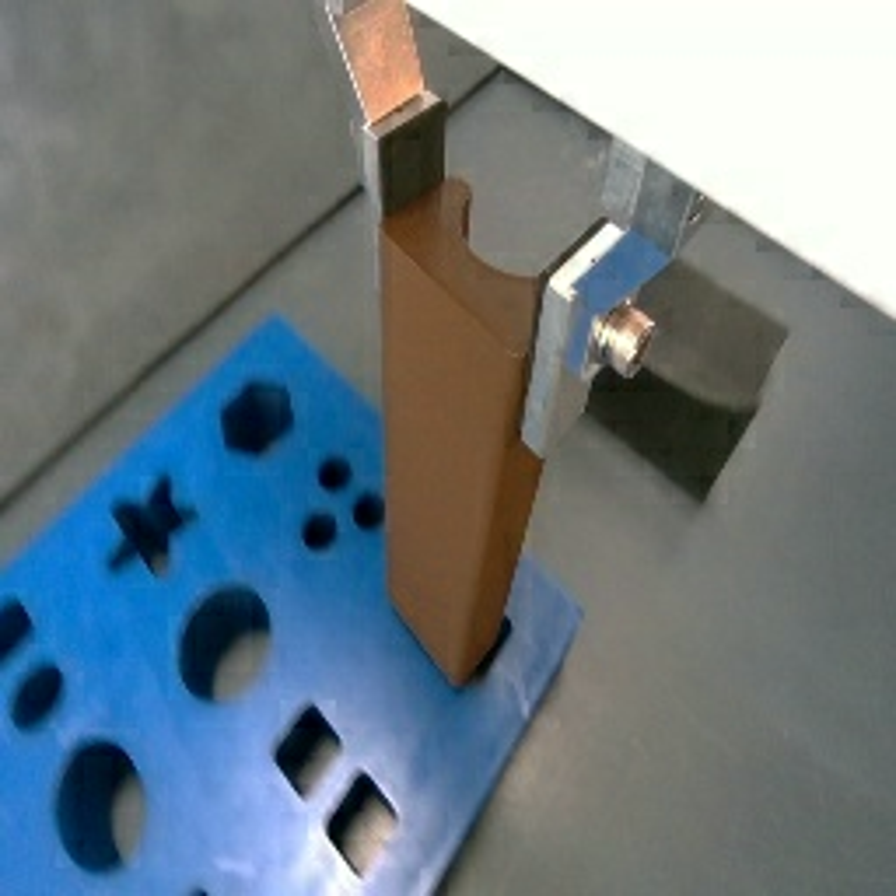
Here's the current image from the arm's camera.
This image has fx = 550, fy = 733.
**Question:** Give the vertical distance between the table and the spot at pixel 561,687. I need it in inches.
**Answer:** approximately 0.0 inches

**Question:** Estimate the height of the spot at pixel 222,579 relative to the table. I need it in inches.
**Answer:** approximately 1.9 inches

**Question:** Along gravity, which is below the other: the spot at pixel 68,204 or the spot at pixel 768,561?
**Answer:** the spot at pixel 768,561

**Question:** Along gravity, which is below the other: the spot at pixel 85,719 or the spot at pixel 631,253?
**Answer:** the spot at pixel 85,719

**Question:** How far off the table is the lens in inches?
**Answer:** approximately 11.7 inches

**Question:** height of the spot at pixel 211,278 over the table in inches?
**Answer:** approximately 0.7 inches

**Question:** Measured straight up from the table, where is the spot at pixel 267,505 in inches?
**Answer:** approximately 1.9 inches

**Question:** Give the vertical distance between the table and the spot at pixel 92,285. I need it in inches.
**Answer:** approximately 1.8 inches

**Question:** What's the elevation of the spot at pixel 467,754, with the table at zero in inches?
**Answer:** approximately 1.9 inches

